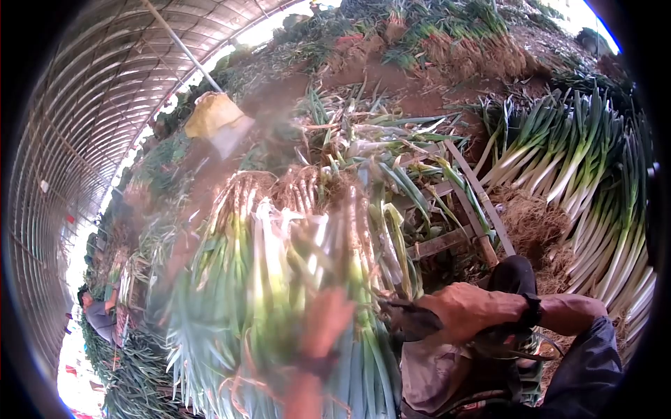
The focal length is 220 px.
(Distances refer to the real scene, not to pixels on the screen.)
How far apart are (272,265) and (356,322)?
24.3 centimetres

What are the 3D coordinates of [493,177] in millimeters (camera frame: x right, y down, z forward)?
(658, -171, 712)

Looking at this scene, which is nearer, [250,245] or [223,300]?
[223,300]

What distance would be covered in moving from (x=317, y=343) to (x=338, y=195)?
19.47 inches

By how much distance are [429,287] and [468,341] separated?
0.542 metres

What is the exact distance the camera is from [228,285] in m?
0.497

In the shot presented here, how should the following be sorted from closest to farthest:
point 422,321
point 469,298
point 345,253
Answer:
1. point 469,298
2. point 422,321
3. point 345,253

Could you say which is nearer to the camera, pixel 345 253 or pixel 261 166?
pixel 345 253

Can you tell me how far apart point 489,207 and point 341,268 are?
47.6 centimetres

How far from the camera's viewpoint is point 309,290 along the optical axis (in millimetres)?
504

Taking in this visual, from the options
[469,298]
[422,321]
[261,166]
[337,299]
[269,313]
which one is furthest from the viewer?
[261,166]

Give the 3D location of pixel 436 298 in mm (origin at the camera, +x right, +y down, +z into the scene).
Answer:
(147, 118, 275)

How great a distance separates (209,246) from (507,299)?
2.418ft

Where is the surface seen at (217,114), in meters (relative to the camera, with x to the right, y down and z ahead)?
(-0.986, -0.870, 1.456)

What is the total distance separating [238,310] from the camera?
1.506 ft

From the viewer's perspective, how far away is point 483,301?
0.793 ft

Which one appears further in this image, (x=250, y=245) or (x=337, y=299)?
(x=250, y=245)

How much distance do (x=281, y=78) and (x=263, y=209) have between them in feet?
8.505

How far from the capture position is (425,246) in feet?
1.901

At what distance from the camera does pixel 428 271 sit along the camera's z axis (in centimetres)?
79.1

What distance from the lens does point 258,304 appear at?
1.497 feet

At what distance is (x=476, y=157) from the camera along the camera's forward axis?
853 mm

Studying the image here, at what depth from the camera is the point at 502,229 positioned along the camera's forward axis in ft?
1.567
